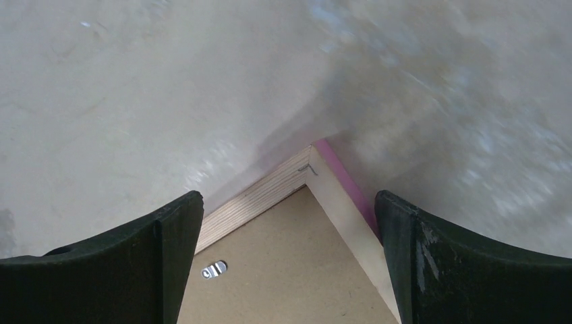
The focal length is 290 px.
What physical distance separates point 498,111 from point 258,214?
13.0cm

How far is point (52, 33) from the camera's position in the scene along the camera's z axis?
216 millimetres

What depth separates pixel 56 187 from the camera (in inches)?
10.10

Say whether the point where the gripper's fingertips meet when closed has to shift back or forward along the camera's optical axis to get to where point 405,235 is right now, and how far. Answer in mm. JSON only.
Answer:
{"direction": "back", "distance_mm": 39}

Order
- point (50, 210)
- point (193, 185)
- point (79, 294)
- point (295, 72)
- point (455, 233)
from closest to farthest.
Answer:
point (79, 294) → point (455, 233) → point (295, 72) → point (193, 185) → point (50, 210)

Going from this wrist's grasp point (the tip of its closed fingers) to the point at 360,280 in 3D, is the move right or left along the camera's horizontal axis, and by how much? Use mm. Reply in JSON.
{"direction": "right", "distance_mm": 39}

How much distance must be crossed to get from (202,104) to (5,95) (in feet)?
0.69

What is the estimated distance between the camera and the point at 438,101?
132 mm

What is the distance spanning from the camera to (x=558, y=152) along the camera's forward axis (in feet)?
0.39

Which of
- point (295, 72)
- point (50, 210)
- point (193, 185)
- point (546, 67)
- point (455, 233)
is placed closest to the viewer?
point (455, 233)

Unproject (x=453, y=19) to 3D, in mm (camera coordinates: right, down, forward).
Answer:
(69, -63, 124)

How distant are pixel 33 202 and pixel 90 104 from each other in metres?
0.14

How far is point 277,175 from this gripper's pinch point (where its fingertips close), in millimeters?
17

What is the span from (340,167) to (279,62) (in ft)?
0.21

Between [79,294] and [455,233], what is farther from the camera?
[455,233]

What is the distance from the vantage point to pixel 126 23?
189 mm

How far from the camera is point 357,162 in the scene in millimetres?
152

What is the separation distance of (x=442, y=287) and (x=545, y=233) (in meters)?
0.08

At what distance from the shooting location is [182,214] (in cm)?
12.2

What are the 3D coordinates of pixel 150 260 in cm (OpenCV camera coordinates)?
(-4.6, 3.1, 9.5)

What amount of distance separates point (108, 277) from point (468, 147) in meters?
0.14

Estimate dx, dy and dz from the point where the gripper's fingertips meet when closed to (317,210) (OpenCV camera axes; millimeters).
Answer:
(16, 8, 11)

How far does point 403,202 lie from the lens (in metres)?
0.12

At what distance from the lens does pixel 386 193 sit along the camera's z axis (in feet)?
0.46

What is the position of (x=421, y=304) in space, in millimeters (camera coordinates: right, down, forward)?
(44, 46, 97)

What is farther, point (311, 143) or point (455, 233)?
point (311, 143)

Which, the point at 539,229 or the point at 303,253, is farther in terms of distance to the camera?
the point at 303,253
